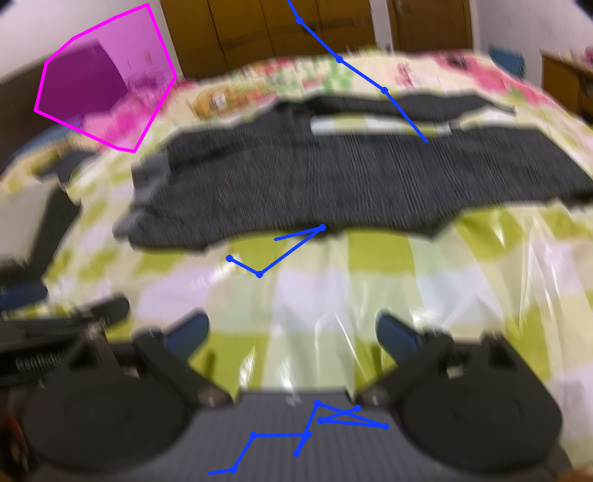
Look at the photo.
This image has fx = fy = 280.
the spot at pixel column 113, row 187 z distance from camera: 43 cm
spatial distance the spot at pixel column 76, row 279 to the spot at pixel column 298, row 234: 29 cm
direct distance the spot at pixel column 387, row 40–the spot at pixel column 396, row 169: 275 cm
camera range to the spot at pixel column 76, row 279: 28 cm
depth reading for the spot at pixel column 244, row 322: 19 cm
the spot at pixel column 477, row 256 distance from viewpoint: 19 cm
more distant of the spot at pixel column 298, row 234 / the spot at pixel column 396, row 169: the spot at pixel column 396, row 169
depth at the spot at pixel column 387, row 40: 202 cm
